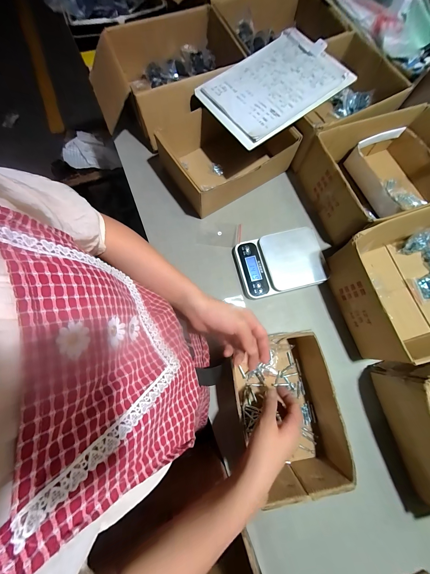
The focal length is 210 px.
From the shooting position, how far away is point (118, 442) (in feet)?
0.564

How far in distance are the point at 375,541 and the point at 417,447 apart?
7.37 inches

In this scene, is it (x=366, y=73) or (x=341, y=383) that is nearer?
(x=341, y=383)

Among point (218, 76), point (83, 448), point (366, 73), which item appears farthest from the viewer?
point (366, 73)

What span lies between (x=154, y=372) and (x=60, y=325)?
0.361 ft

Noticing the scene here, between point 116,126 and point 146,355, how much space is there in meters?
0.673

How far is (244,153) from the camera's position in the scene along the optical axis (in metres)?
0.606

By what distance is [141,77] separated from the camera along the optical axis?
24.98 inches

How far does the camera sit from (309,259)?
0.498 m

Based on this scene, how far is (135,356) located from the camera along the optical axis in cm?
23.4

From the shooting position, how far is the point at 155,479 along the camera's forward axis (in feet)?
0.900

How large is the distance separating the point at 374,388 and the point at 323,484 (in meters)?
0.218

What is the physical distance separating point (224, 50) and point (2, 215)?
0.810 meters

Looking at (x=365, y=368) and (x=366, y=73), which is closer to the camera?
(x=365, y=368)

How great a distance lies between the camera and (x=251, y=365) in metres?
0.336

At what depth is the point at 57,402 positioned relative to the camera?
152 millimetres

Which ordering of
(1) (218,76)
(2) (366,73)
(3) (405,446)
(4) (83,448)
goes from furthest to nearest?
1. (2) (366,73)
2. (1) (218,76)
3. (3) (405,446)
4. (4) (83,448)

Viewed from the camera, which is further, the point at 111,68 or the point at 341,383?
the point at 111,68

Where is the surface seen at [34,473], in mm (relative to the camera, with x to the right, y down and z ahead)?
(-116, 120, 135)

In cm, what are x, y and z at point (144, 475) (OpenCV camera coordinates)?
(-6.5, 17.3, 19.3)

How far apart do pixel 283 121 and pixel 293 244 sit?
27.9 cm

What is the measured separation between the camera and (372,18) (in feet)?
1.867

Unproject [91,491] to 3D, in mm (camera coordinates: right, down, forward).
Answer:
(-90, 149, 153)
